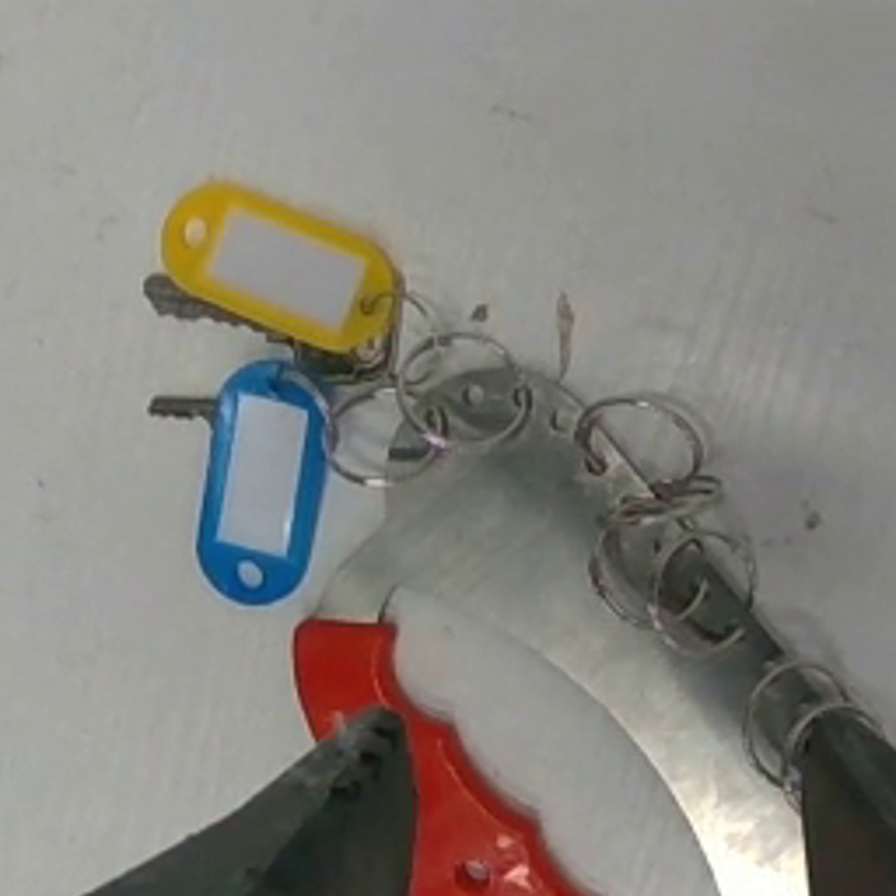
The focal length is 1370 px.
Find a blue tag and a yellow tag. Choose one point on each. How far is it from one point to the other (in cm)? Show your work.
Blue tag: pixel (257, 481), depth: about 26.5 cm
Yellow tag: pixel (285, 264), depth: about 25.8 cm
Gap across the image: about 4.1 cm
Depth gap = 26.5 - 25.8 = 0.7 cm
Distance = sqrt(gap across the image^2 + depth gap^2) = sqrt(4.1^2 + 0.7^2) = 4.2 cm
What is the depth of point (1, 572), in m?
0.281
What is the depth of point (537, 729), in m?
0.264
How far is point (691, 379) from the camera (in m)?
0.250
